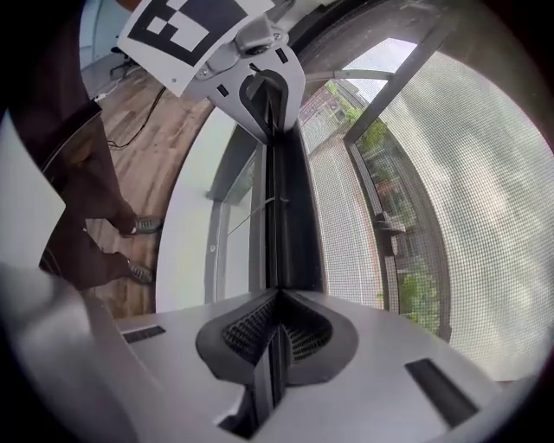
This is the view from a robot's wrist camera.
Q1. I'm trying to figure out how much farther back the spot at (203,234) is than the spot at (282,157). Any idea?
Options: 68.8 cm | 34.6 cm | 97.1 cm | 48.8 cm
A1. 68.8 cm

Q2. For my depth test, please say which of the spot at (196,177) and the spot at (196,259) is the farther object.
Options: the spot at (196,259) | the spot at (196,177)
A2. the spot at (196,177)

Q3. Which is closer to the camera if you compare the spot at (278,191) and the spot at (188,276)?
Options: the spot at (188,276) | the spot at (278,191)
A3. the spot at (278,191)

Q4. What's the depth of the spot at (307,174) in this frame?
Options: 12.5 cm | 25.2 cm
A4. 12.5 cm

